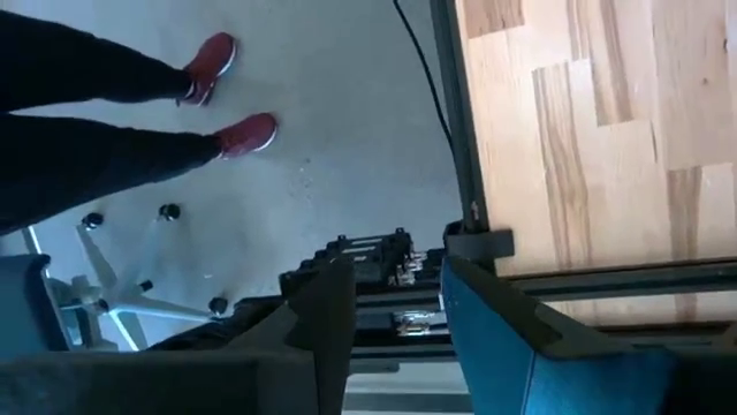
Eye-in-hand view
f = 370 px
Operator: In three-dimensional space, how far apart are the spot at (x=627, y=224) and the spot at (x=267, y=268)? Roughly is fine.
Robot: Best guess: 1174 mm.
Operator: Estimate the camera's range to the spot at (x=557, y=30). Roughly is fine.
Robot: Looks like 299 mm.
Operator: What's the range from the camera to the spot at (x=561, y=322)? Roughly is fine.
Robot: Maybe 66 mm.
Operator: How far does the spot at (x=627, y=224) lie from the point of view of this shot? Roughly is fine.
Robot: The spot at (x=627, y=224) sits about 311 mm away.
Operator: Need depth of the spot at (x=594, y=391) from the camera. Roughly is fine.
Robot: It's about 46 mm away.
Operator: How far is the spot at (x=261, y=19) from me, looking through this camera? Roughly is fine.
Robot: I'd say 1172 mm.
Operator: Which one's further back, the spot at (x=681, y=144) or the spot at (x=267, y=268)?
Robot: The spot at (x=267, y=268), it's more distant.
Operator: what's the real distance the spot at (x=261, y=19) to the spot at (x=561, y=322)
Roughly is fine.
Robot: About 1321 mm apart.
